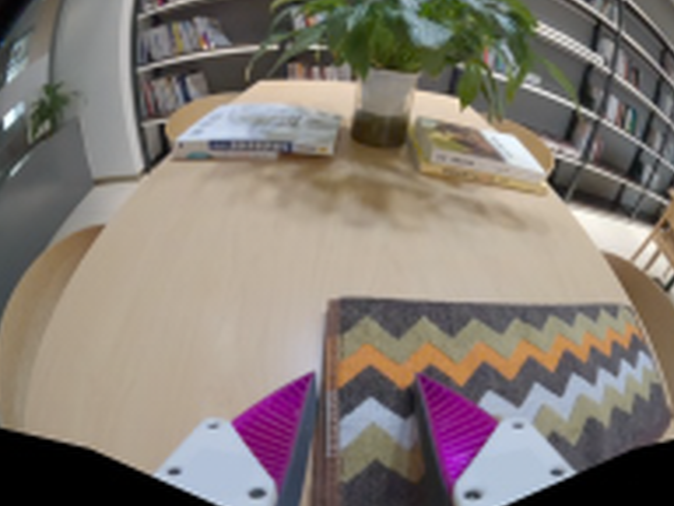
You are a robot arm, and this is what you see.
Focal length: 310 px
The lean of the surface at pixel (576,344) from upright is 90°.
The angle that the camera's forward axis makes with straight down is 47°.
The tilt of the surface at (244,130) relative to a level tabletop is 2°.
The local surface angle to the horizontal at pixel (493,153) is 2°.
